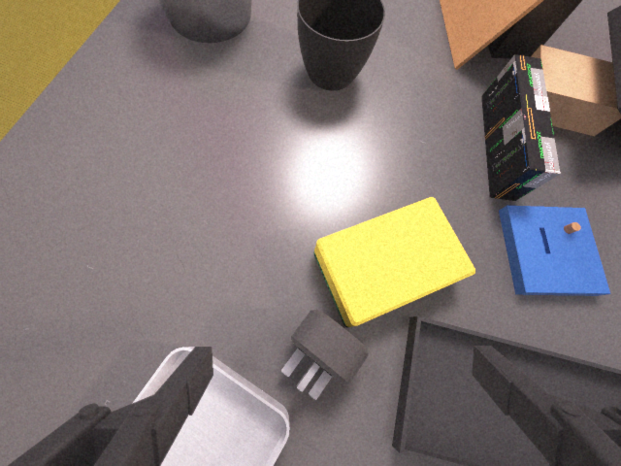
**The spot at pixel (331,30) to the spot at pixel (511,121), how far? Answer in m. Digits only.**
0.176

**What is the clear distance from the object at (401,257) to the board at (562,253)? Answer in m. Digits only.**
0.047

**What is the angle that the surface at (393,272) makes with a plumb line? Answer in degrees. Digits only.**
90

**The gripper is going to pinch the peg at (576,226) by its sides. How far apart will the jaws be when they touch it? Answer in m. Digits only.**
0.007

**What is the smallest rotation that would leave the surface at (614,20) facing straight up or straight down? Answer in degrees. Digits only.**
59

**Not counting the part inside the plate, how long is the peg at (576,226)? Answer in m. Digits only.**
0.008

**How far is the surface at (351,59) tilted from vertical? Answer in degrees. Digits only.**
6

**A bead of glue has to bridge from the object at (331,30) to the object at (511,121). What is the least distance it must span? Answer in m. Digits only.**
0.113

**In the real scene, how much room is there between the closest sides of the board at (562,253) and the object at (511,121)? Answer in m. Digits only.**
0.009

